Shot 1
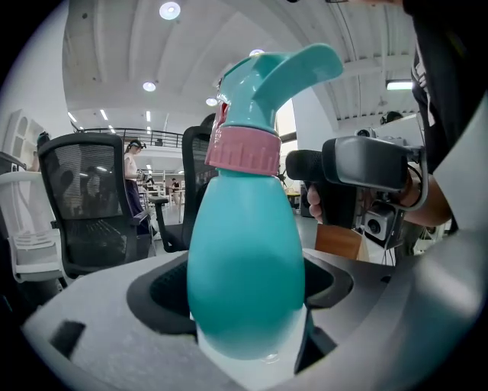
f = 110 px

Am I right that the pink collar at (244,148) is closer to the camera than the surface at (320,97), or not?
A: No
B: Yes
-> B: Yes
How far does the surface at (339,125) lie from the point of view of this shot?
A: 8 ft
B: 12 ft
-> A: 8 ft
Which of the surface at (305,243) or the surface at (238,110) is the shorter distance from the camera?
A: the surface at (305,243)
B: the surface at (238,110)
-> B: the surface at (238,110)
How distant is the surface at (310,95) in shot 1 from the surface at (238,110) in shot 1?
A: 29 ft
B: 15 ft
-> B: 15 ft
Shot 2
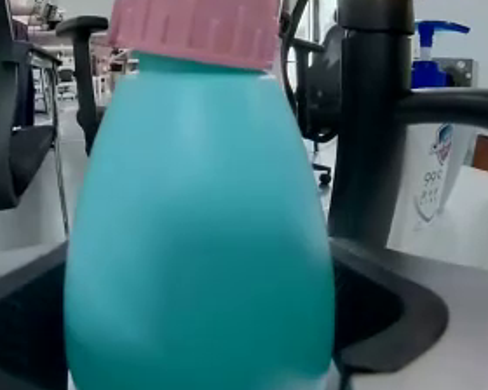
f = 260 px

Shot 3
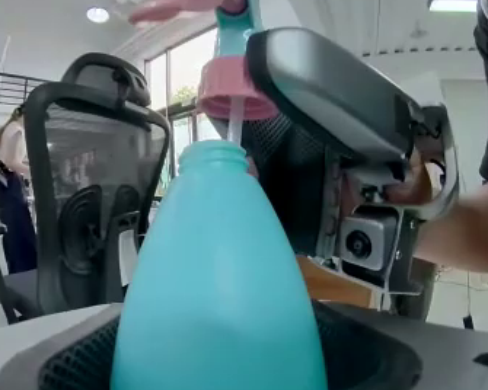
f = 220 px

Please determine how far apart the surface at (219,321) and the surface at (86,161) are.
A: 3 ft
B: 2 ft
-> B: 2 ft
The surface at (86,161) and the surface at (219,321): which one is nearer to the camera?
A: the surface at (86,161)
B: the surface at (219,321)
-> B: the surface at (219,321)
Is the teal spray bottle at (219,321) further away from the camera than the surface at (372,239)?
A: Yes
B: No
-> B: No
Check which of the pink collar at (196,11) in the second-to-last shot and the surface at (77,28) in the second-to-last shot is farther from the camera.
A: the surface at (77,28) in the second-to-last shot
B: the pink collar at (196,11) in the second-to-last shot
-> A: the surface at (77,28) in the second-to-last shot
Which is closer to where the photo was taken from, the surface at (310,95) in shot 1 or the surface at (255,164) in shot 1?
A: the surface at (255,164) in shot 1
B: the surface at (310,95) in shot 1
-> A: the surface at (255,164) in shot 1
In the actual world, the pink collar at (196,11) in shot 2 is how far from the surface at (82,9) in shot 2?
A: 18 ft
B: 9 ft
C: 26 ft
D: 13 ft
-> A: 18 ft
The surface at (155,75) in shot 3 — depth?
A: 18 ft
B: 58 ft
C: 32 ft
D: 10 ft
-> A: 18 ft
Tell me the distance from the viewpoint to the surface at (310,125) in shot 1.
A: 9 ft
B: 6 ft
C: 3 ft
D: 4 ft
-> A: 9 ft
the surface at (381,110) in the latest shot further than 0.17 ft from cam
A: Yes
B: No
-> A: Yes
